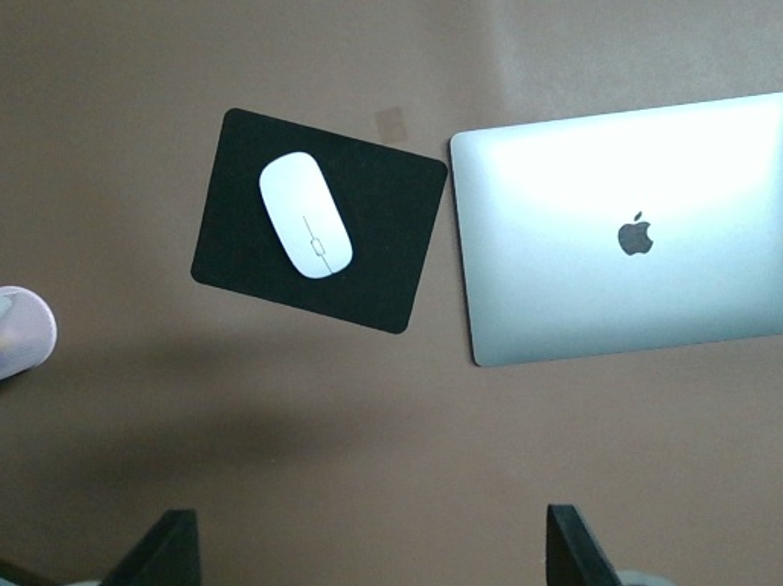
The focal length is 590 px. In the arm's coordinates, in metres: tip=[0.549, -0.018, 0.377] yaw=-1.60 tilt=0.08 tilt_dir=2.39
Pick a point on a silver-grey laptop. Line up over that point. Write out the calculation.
Silver-grey laptop: pixel (629, 230)
Going straight down, the gripper lands at: (423, 304)
Error right in the picture: about 0.181 m
Error up in the picture: about 0.065 m
Picture right, in the arm's axes = (cos(yaw), sin(yaw)) = (cos(-1.60), sin(-1.60)) = (-0.029, -1.000)
Picture up, in the arm's axes = (-sin(yaw), cos(yaw)) = (1.000, -0.029)
Move = error right * picture right + error up * picture up = 0.181 * (-0.029, -1.000) + 0.065 * (1.000, -0.029) = (0.060, -0.183) m
Goal = tip + move = (0.549, -0.018) + (0.060, -0.183) = (0.609, -0.201) m
Distance to move = sqrt(0.060^2 + (-0.183)^2) = 0.193 m
Lined up before the move (within 0.02 m)? 0.193 >= 0.02, so no
